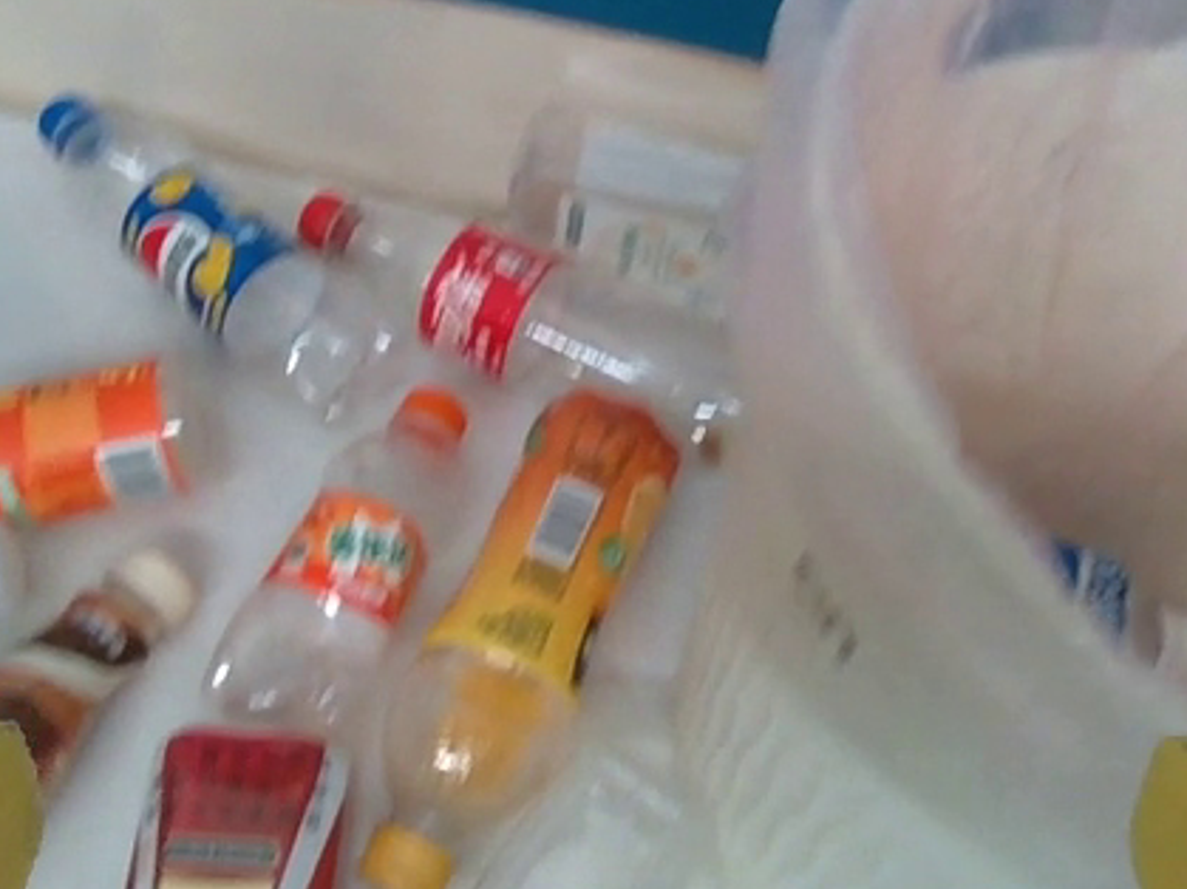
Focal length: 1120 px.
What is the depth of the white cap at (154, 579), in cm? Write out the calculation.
Real span ≈ 3.2 cm
Opposite edges: (129, 556), (189, 612)
Span in pixels = √((189 − 129)² + (612 − 556)²) = 82 px
Depth = focal length × real span ÷ span in pixels = 1120 × 3.2 ÷ 82 = 43.7 cm
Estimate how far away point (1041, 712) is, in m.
0.162
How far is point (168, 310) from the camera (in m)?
0.540
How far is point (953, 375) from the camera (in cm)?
42.2
